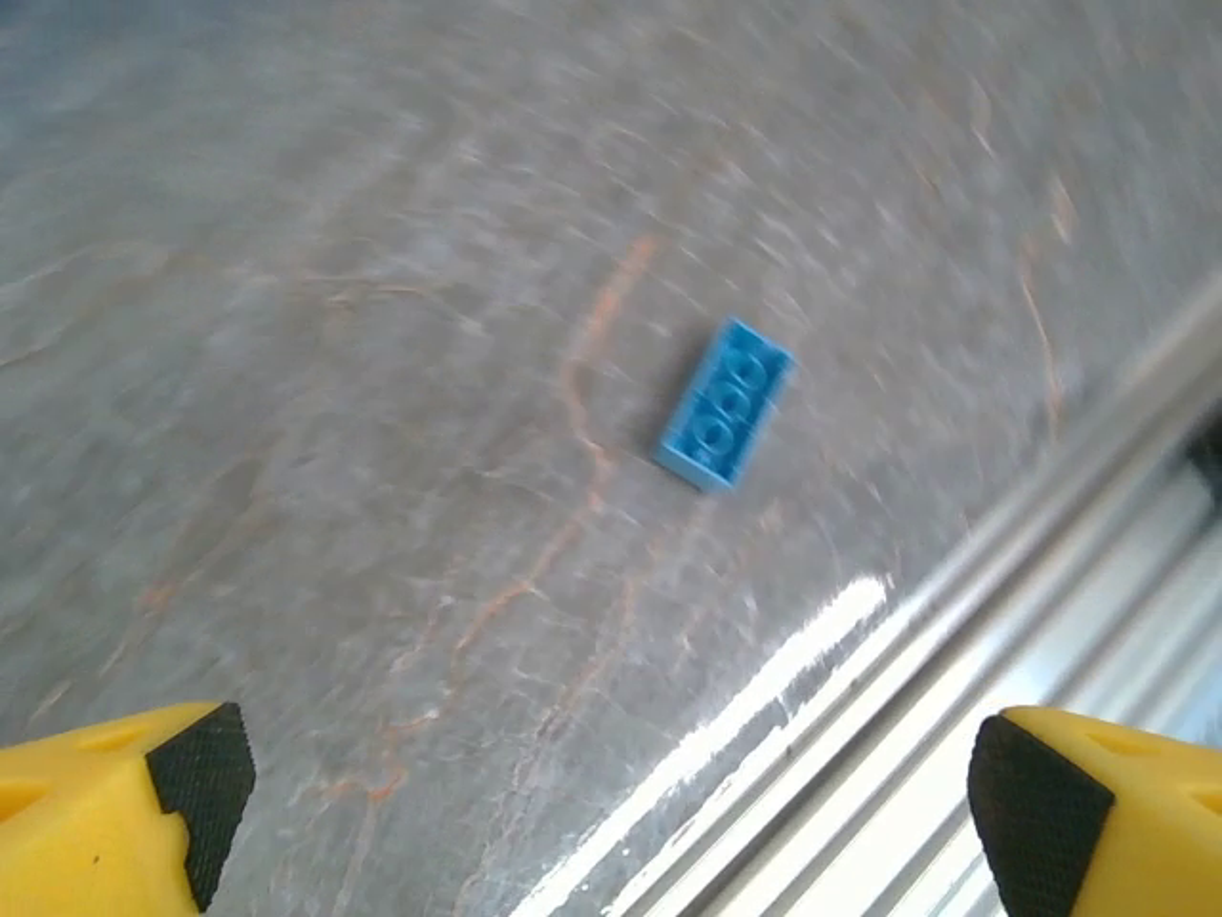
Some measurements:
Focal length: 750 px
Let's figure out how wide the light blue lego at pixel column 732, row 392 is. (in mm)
Around 32 millimetres
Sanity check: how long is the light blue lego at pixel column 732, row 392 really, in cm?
Around 6.6 centimetres
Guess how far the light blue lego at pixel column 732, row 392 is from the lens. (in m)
Around 0.299 metres
